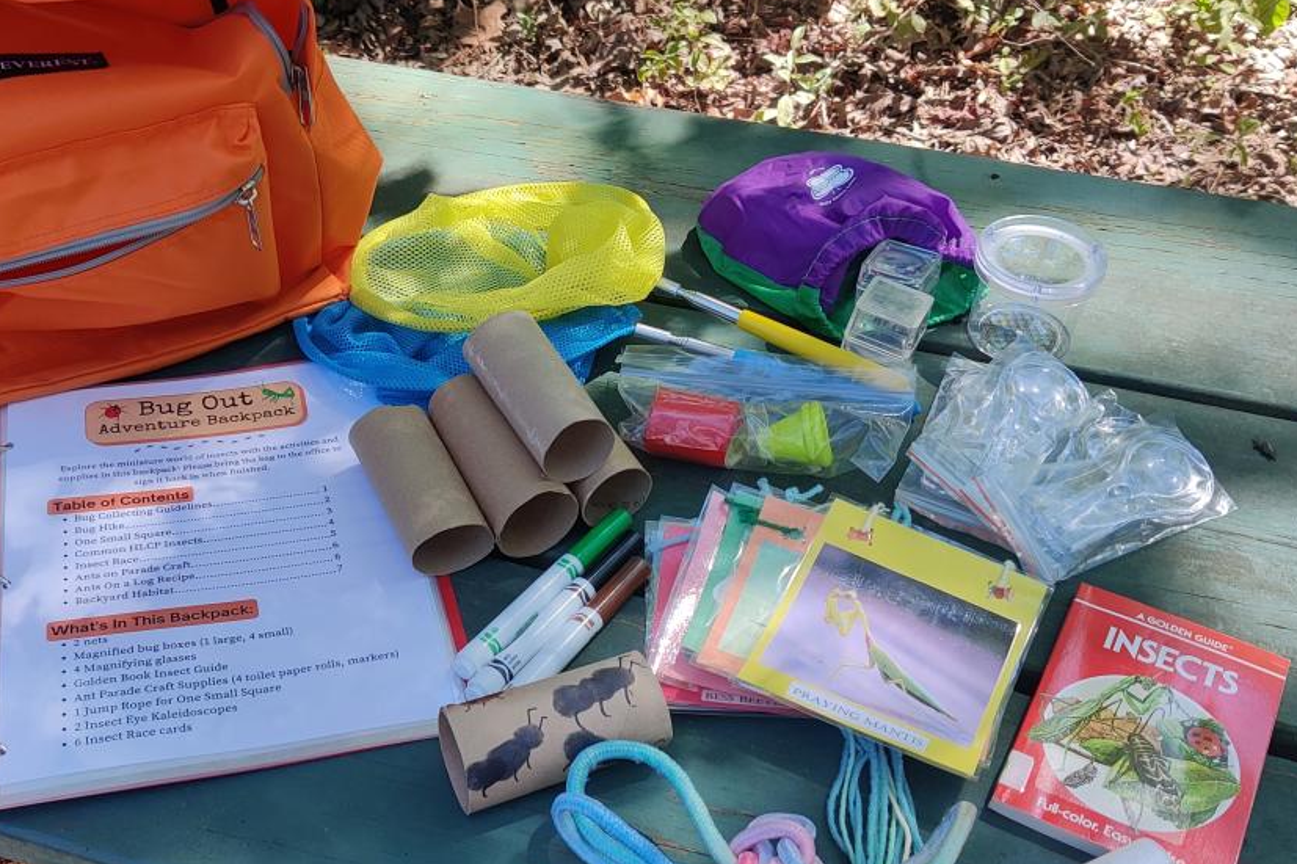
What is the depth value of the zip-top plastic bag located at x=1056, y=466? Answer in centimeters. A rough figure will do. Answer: 82 cm
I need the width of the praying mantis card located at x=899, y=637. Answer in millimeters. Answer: 108 mm
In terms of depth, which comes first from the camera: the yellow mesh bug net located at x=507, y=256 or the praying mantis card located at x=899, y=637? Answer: The praying mantis card
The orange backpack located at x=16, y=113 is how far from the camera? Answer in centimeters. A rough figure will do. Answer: 82 cm
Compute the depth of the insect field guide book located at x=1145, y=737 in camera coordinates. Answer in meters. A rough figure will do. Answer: 0.73 m
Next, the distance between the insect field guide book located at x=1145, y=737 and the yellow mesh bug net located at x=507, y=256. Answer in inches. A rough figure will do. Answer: 16 in
